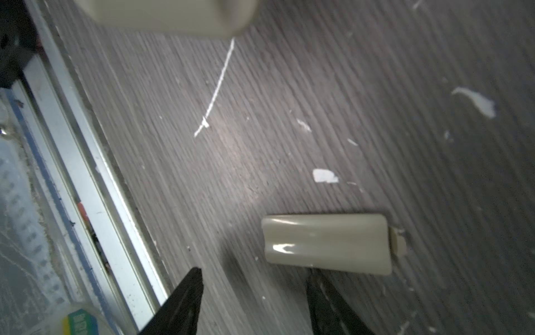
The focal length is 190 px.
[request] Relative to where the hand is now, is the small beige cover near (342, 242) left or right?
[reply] Right!
